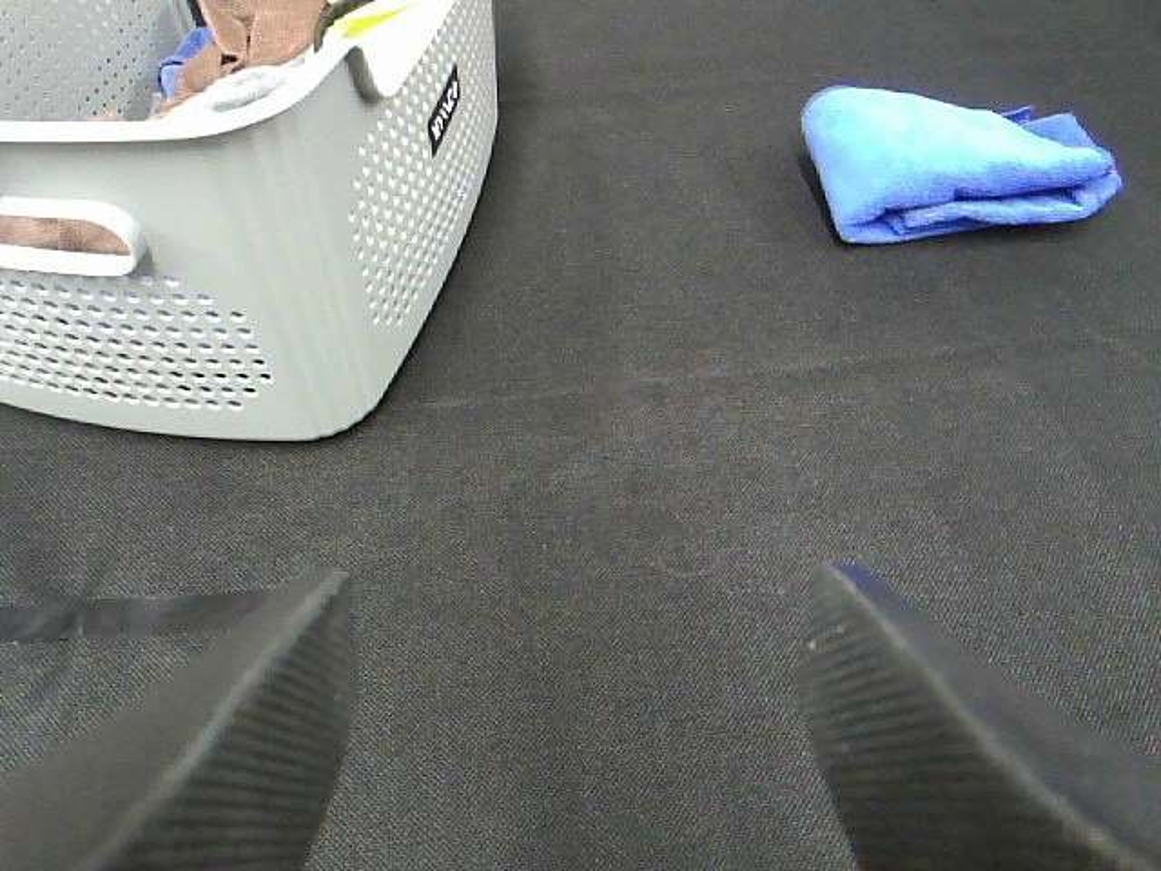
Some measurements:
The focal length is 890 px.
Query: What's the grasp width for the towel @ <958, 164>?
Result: 7.4 cm
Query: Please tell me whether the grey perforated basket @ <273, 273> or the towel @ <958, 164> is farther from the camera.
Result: The towel
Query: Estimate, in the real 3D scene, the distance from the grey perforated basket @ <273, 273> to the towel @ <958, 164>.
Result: 37.7 cm
